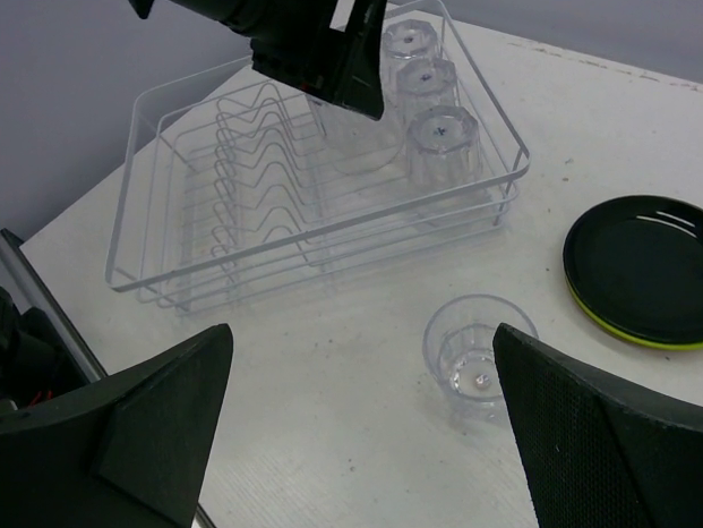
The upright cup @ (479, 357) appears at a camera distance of 401 mm.
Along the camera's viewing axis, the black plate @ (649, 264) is 387 mm out.
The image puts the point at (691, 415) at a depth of 75 mm.
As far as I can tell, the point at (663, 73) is 533 mm from the camera.
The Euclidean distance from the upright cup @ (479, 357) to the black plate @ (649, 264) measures 172 mm.
